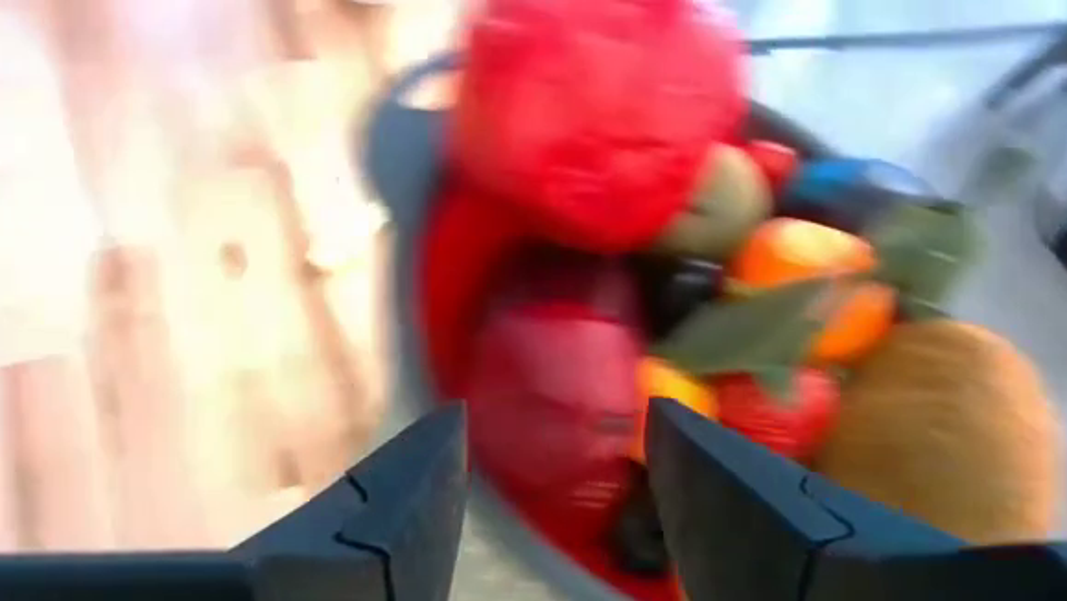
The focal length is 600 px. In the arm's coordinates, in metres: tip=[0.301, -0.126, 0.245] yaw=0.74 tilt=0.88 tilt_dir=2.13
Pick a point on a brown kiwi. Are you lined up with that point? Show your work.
Brown kiwi: pixel (944, 441)
Going straight down, the gripper lands at: (532, 471)
Error right in the picture: about 0.097 m
Error up in the picture: about 0.009 m
Picture right, in the arm's axes = (cos(yaw), sin(yaw)) = (cos(0.74), sin(0.74)) = (0.738, 0.674)
Picture up, in the arm's axes = (-sin(yaw), cos(yaw)) = (-0.674, 0.738)
Move = error right * picture right + error up * picture up = 0.097 * (0.738, 0.674) + 0.009 * (-0.674, 0.738) = (0.066, 0.072) m
New position = tip + move = (0.301, -0.126) + (0.066, 0.072) = (0.367, -0.054) m
Distance to move = sqrt(0.066^2 + 0.072^2) = 0.098 m
Lined up (within 0.02 m)? 0.098 >= 0.02, so no
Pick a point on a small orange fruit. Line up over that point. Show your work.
Small orange fruit: pixel (797, 249)
Going straight down, the gripper lands at: (532, 471)
Error right in the picture: about 0.074 m
Error up in the picture: about 0.064 m
Picture right, in the arm's axes = (cos(yaw), sin(yaw)) = (cos(0.74), sin(0.74)) = (0.738, 0.674)
Picture up, in the arm's axes = (-sin(yaw), cos(yaw)) = (-0.674, 0.738)
Move = error right * picture right + error up * picture up = 0.074 * (0.738, 0.674) + 0.064 * (-0.674, 0.738) = (0.011, 0.097) m
New position = tip + move = (0.301, -0.126) + (0.011, 0.097) = (0.312, -0.029) m
Distance to move = sqrt(0.011^2 + 0.097^2) = 0.098 m
Lined up before the move (within 0.02 m)? 0.098 >= 0.02, so no
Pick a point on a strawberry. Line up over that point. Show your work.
Strawberry: pixel (787, 426)
Going straight down, the gripper lands at: (532, 471)
Error right in the picture: about 0.065 m
Error up in the picture: about 0.015 m
Picture right, in the arm's axes = (cos(yaw), sin(yaw)) = (cos(0.74), sin(0.74)) = (0.738, 0.674)
Picture up, in the arm's axes = (-sin(yaw), cos(yaw)) = (-0.674, 0.738)
Move = error right * picture right + error up * picture up = 0.065 * (0.738, 0.674) + 0.015 * (-0.674, 0.738) = (0.038, 0.055) m
New position = tip + move = (0.301, -0.126) + (0.038, 0.055) = (0.339, -0.071) m
Distance to move = sqrt(0.038^2 + 0.055^2) = 0.067 m
Lined up before the move (within 0.02 m)? 0.067 >= 0.02, so no
